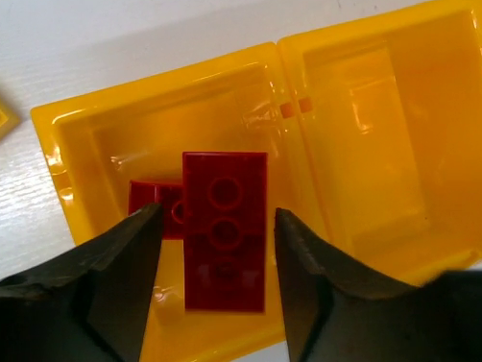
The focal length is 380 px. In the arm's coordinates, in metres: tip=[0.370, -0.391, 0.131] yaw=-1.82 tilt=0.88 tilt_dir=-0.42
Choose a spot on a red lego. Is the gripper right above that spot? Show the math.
Red lego: at (226, 252)
Spot straight below the gripper: (212, 213)
Offset right in the image: about 0.006 m
Offset up in the image: about -0.017 m
Image right, in the arm's axes = (cos(yaw), sin(yaw)) = (cos(-1.82), sin(-1.82)) = (-0.247, -0.969)
Image up, in the arm's axes = (-sin(yaw), cos(yaw)) = (0.969, -0.247)
Move = offset right * image right + offset up * image up = 0.006 * (-0.247, -0.969) + (-0.017) * (0.969, -0.247) = (-0.018, -0.002) m
Goal = tip + move = (0.370, -0.391) + (-0.018, -0.002) = (0.352, -0.393) m
Distance to move = sqrt((-0.018)^2 + (-0.002)^2) = 0.018 m
Lined up (within 0.02 m)? 0.018 < 0.02, so yes
